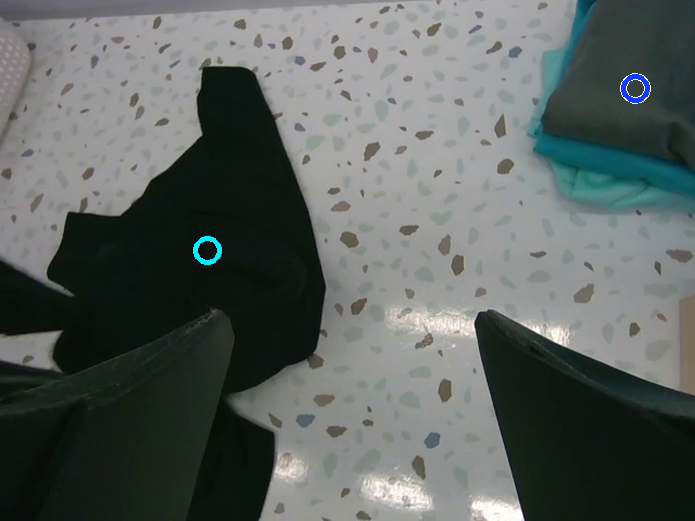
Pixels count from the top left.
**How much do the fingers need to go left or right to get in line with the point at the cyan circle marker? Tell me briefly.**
Just about 16.3 cm to the left.

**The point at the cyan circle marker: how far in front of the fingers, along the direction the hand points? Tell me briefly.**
Roughly 23.5 cm.

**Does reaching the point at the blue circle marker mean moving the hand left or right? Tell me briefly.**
Hmm, right.

